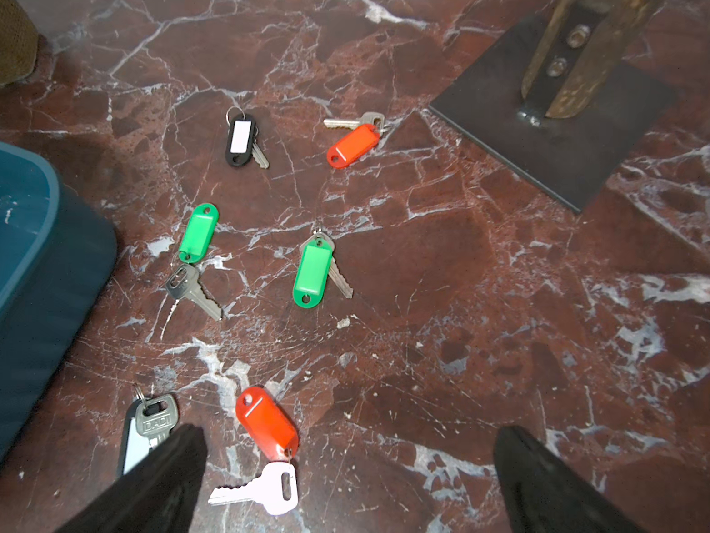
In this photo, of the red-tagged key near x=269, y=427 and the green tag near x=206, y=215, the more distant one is the green tag.
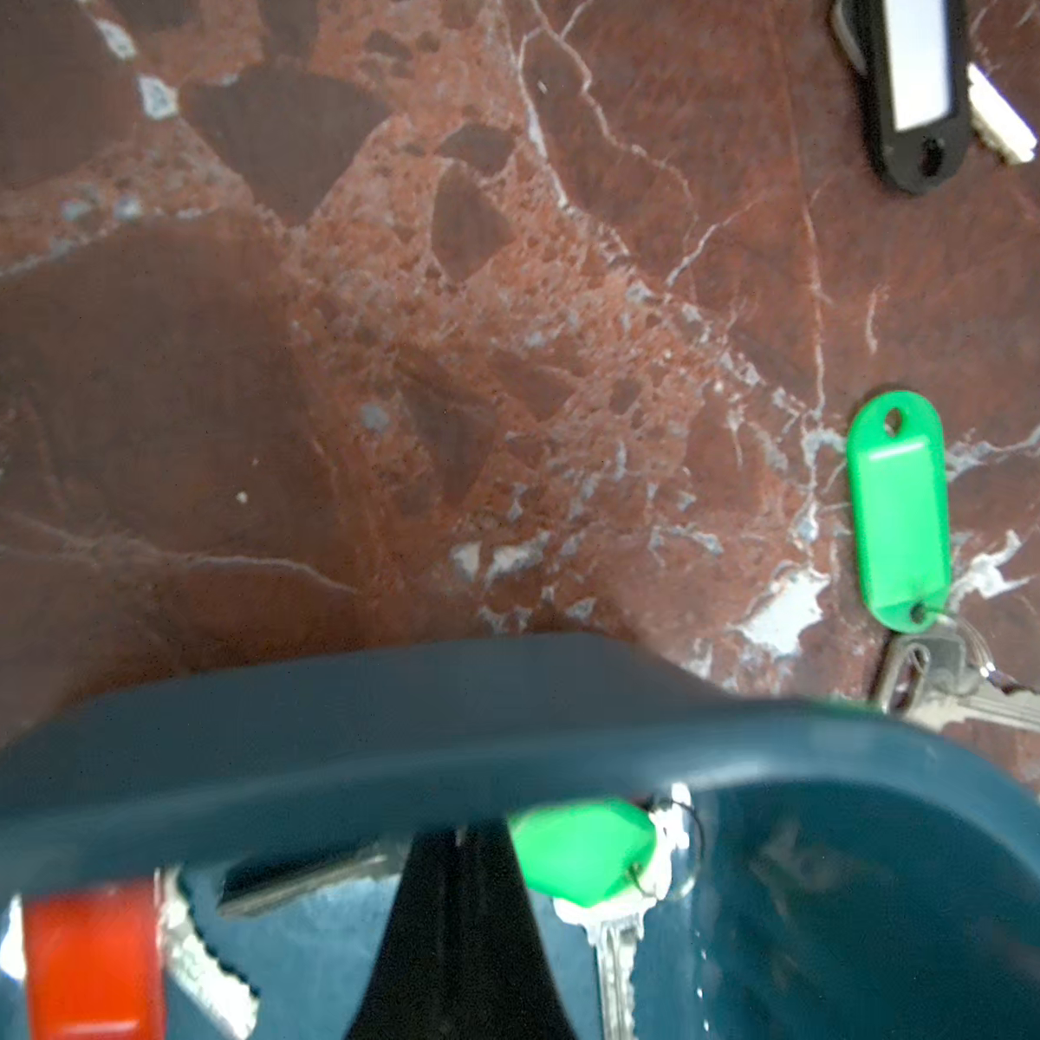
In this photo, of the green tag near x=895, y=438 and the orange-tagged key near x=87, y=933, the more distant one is the green tag.
